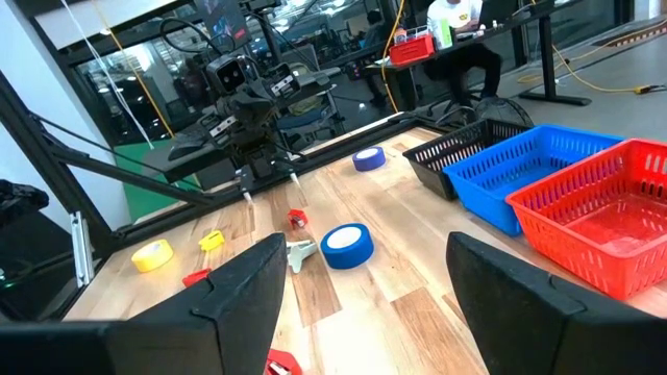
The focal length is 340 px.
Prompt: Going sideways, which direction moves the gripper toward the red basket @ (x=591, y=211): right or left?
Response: Right

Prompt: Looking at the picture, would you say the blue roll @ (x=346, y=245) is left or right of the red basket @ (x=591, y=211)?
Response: Left

